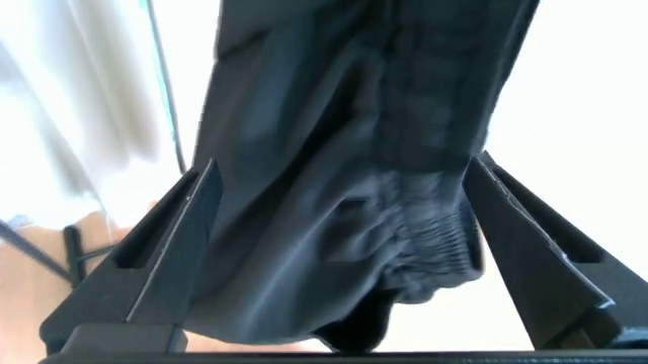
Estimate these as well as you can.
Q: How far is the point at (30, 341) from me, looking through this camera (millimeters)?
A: 922
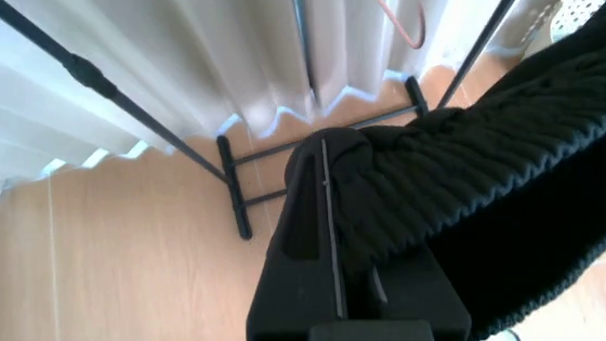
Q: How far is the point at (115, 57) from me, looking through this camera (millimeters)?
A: 894
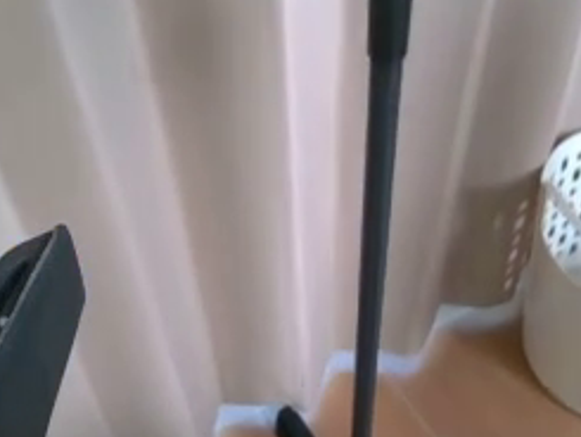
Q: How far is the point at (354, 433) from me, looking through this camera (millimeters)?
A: 843
